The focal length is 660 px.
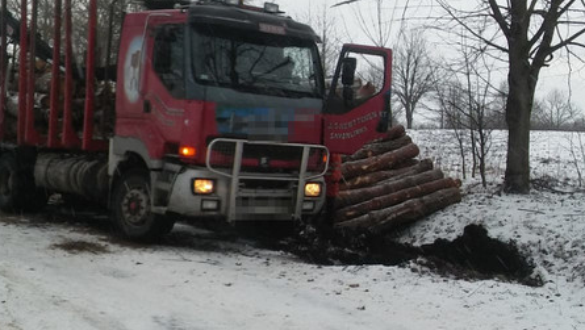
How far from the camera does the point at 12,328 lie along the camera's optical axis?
5.12m

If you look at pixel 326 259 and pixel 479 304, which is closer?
pixel 479 304

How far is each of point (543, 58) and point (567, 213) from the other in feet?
9.20

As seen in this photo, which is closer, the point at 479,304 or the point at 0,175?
the point at 479,304

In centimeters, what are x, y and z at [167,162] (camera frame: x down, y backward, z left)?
(-4, -851, 157)

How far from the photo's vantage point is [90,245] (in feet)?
30.0

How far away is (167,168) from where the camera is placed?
8483 millimetres

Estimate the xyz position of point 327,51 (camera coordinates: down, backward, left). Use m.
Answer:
(-5.18, -30.07, -1.64)

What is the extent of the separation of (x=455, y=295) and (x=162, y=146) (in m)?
4.10

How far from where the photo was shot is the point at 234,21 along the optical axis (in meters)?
8.35

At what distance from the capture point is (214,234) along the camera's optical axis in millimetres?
10717

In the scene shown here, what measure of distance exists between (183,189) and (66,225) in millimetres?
3968

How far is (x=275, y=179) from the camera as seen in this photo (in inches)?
335

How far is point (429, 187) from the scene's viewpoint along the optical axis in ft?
35.7

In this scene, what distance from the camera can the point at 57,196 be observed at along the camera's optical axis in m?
15.1

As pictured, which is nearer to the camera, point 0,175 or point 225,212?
point 225,212

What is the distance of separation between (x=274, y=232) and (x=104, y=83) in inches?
133

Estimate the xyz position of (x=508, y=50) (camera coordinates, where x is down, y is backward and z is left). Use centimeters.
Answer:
(-188, -1061, -355)

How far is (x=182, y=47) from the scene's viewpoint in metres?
8.23

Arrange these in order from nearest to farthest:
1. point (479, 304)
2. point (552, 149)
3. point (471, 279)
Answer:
point (479, 304)
point (471, 279)
point (552, 149)

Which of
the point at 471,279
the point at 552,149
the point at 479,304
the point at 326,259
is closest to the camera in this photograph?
the point at 479,304

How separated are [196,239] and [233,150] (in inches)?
94.2

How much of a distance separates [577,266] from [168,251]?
5134 millimetres
